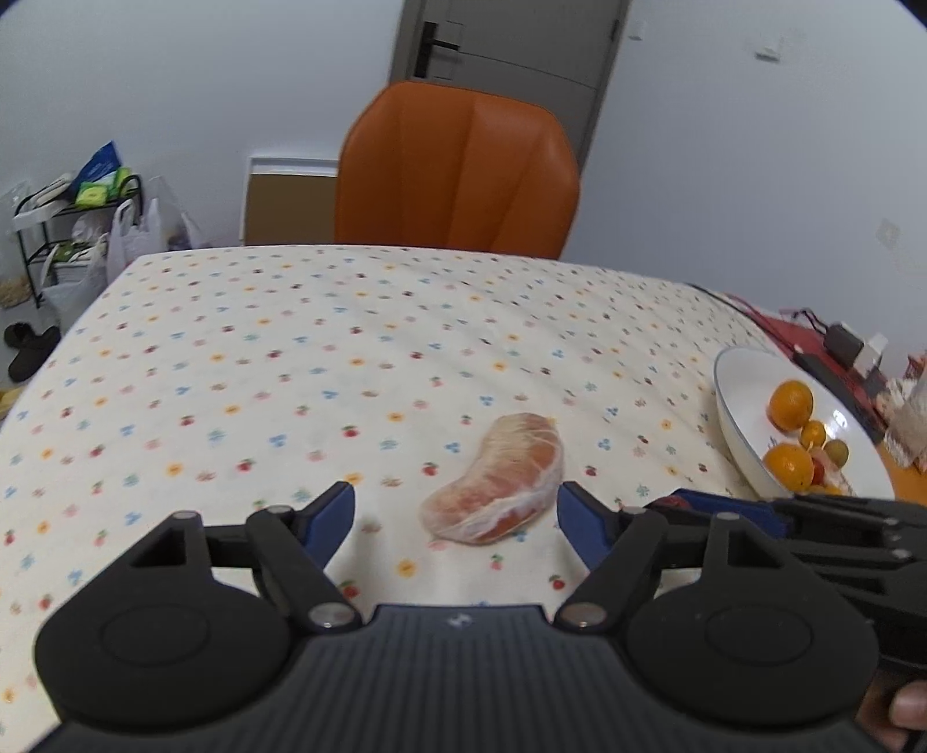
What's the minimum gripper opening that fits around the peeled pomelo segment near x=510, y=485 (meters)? 0.038 meters
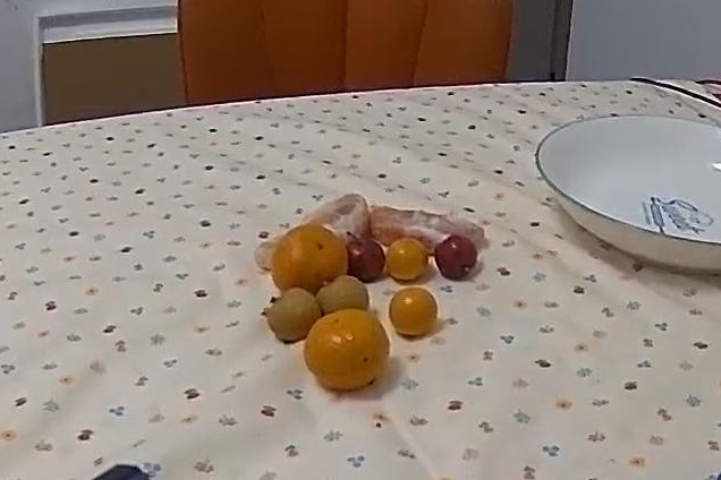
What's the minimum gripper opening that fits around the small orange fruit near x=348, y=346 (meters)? 0.040 meters
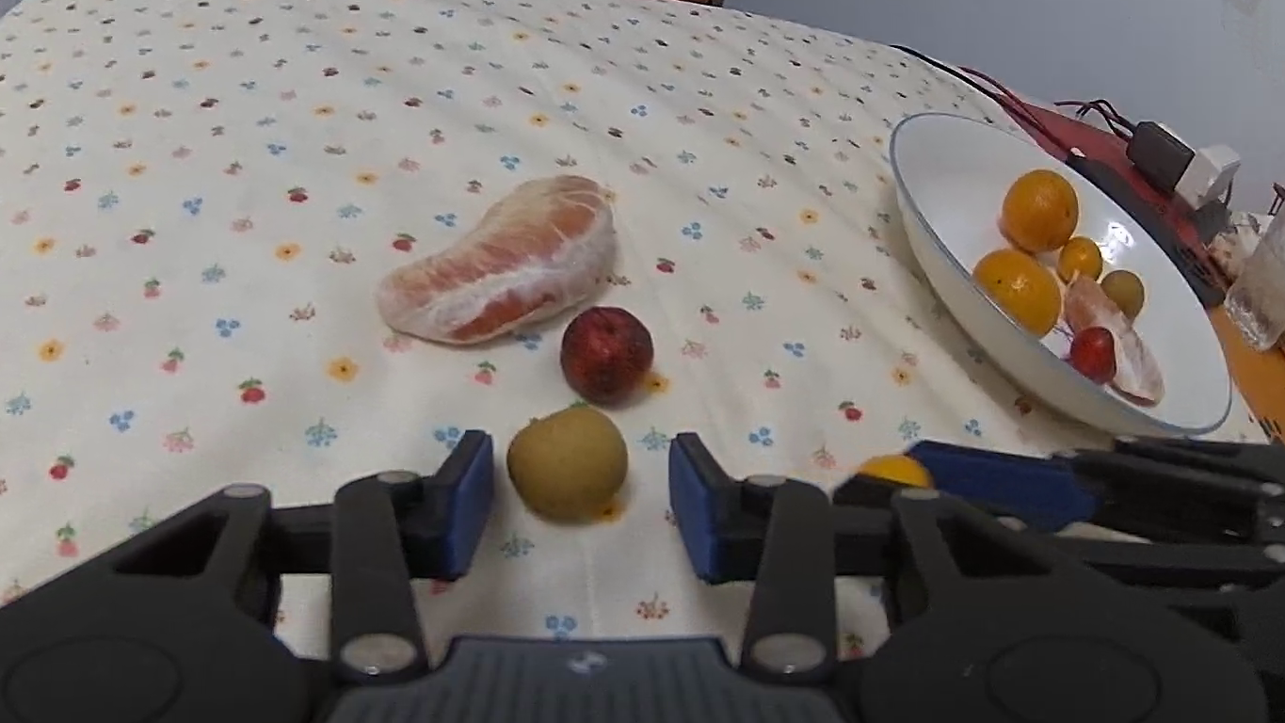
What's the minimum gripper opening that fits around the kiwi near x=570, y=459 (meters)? 0.027 meters
